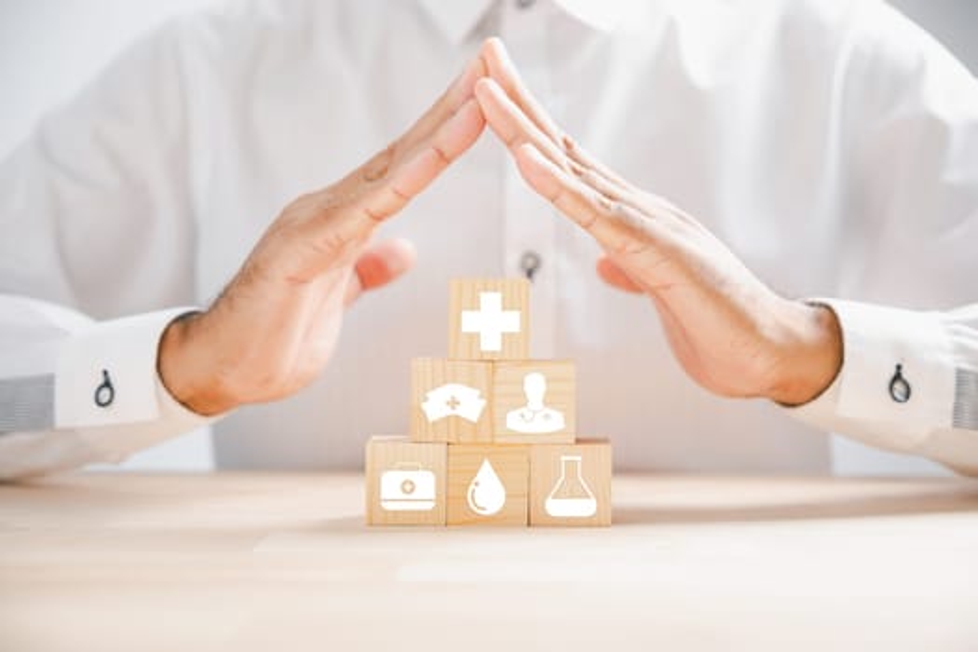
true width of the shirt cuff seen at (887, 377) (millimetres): 57
